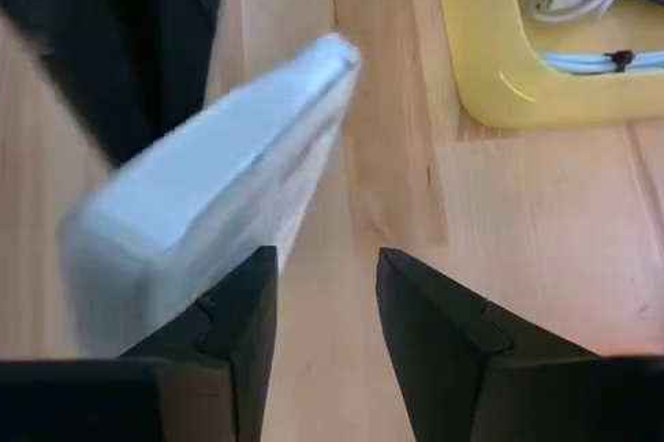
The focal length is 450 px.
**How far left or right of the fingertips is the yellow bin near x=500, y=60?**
Right 0.066 metres

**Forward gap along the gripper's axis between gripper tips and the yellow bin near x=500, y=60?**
~0.077 metres

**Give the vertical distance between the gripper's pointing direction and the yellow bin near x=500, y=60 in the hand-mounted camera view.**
Up 0.045 metres

